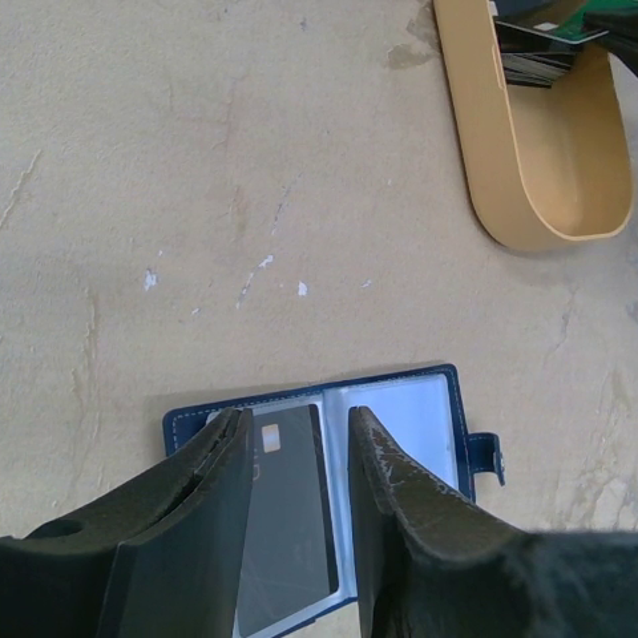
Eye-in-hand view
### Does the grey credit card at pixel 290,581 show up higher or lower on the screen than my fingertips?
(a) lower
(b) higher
(a)

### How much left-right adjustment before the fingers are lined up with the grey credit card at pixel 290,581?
0.009 meters left

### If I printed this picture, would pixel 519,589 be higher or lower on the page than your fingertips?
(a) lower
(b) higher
(a)

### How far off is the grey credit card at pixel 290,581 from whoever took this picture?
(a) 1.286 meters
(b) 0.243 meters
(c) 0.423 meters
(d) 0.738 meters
(b)

